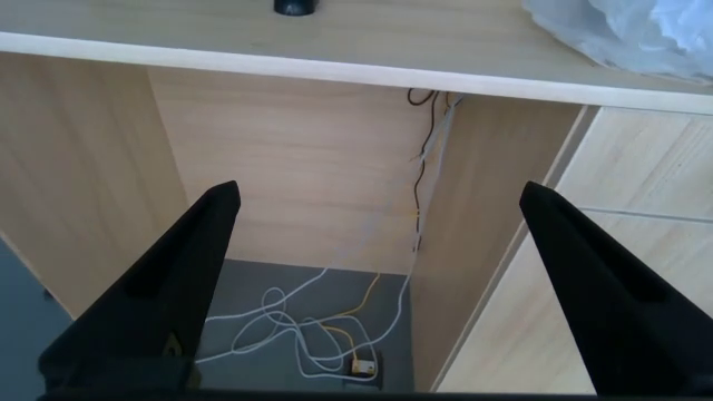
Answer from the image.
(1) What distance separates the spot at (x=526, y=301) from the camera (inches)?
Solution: 23.1
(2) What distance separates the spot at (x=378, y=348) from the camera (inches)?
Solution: 44.8
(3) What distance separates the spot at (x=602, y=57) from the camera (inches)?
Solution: 14.6
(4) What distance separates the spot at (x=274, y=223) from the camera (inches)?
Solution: 46.3
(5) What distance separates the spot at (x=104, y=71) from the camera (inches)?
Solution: 28.2
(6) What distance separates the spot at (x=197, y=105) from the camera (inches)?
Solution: 35.4
